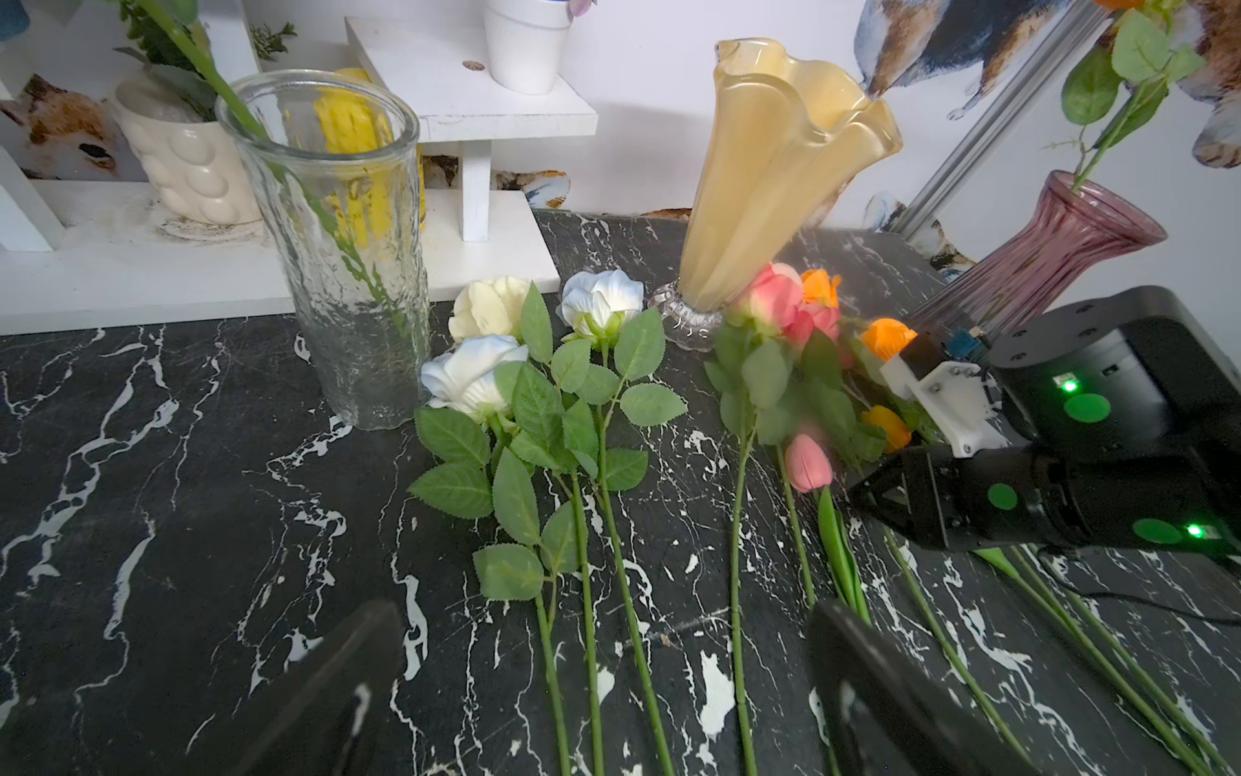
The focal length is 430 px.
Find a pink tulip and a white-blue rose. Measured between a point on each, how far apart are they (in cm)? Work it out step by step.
Pink tulip: at (808, 462), depth: about 35.8 cm
White-blue rose: at (459, 378), depth: about 30.6 cm
Difference across the image: about 27.8 cm
Depth difference = 35.8 - 30.6 = 5.2 cm
Total distance = sqrt(difference across the image^2 + depth difference^2) = sqrt(27.8^2 + 5.2^2) = 28.3 cm
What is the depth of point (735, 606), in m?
0.306
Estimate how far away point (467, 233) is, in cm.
43.9
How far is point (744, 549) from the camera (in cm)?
33.8
